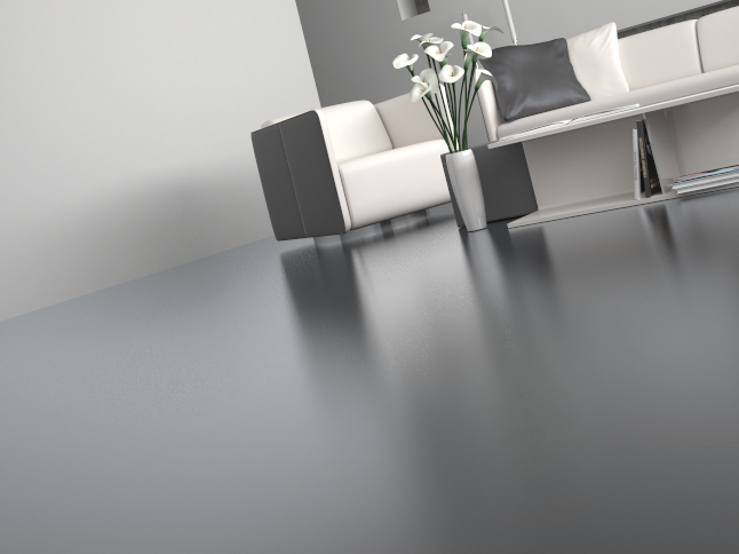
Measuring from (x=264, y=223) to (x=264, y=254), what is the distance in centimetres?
162

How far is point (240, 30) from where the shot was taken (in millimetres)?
7085

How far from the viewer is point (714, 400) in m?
1.22

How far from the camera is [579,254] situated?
2.62m

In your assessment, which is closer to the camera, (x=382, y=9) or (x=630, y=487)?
(x=630, y=487)

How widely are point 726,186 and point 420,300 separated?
4.21 feet

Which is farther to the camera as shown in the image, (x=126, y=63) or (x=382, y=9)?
(x=382, y=9)

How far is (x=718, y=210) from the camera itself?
2788mm

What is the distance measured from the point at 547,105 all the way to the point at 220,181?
233cm

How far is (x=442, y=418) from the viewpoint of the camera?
1.44 m

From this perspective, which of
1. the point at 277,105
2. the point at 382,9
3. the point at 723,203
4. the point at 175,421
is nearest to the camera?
the point at 175,421

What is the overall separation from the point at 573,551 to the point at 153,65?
594cm

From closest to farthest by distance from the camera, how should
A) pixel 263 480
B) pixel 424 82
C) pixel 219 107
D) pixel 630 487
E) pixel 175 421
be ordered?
pixel 630 487, pixel 263 480, pixel 175 421, pixel 424 82, pixel 219 107

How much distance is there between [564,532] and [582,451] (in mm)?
211

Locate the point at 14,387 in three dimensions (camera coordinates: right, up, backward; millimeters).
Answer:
(-958, -290, -2824)

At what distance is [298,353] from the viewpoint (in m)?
2.24

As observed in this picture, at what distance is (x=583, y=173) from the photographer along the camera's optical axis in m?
3.78

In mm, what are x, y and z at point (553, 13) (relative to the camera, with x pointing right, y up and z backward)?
(1478, 2107, -7862)

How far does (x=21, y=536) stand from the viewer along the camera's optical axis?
1408 mm

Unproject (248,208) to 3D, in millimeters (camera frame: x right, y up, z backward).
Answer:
(-830, 471, -6962)

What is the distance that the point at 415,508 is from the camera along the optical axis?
3.68ft

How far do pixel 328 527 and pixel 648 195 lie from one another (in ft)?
8.20
